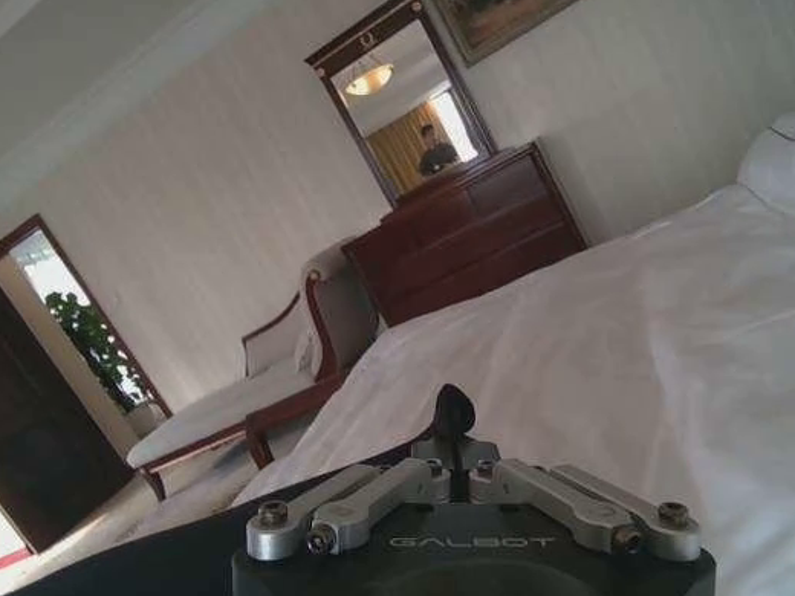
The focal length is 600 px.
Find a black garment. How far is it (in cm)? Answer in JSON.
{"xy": [441, 156], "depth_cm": 342.1}
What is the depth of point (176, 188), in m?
3.901
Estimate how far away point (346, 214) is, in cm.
369.1
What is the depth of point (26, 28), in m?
2.799
